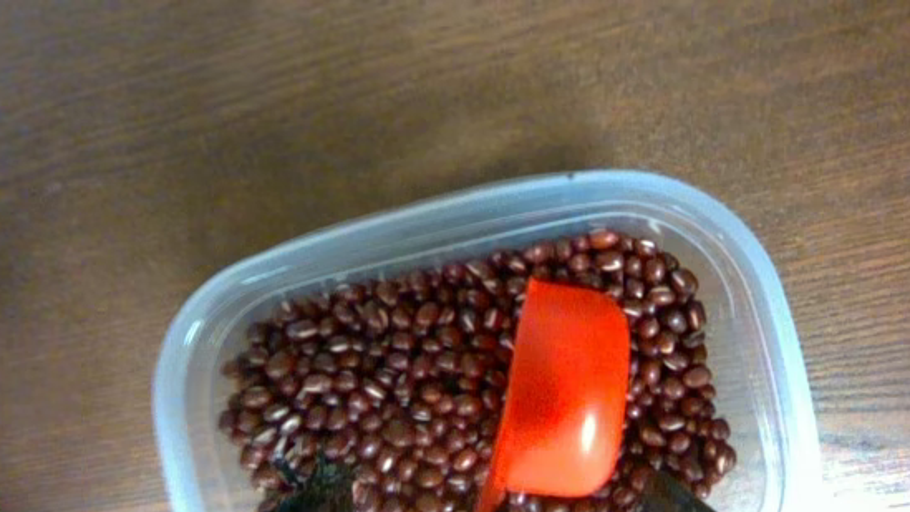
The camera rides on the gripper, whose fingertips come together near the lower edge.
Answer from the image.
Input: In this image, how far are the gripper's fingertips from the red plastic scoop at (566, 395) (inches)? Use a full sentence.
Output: The distance from the fingertips to the red plastic scoop at (566, 395) is 1.5 in.
